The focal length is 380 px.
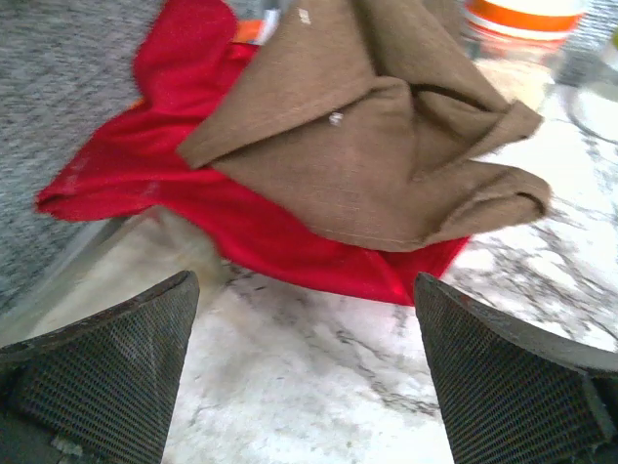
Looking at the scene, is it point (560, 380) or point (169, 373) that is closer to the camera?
point (560, 380)

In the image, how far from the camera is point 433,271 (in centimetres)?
26.1

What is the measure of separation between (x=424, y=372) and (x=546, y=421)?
6.42 inches

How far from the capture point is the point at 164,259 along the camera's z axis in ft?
0.801

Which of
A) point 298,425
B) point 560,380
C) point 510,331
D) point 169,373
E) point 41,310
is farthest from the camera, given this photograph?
point 41,310

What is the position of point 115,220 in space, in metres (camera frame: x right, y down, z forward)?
(-0.150, -0.009, 0.295)

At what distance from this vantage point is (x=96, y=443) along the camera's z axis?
81mm

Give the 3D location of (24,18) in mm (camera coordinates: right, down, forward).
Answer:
(-184, -138, 245)

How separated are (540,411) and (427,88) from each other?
252 millimetres

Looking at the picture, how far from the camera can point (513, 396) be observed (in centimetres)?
7.7

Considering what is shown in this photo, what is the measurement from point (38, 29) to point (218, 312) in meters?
0.225

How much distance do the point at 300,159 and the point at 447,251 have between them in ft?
0.400

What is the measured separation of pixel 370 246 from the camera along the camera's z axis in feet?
0.813

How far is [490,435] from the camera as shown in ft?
0.284

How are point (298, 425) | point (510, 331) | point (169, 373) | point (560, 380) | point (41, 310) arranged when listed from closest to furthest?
point (560, 380), point (510, 331), point (169, 373), point (298, 425), point (41, 310)

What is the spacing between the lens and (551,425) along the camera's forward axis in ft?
0.214

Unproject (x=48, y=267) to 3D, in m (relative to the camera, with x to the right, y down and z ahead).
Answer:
(-0.212, 0.029, 0.307)

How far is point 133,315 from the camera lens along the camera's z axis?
0.324 feet

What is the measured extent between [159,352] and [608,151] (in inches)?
16.29

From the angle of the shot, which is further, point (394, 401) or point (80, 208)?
point (80, 208)

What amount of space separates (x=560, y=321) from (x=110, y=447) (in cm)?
25.9

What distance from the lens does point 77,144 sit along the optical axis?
0.305m
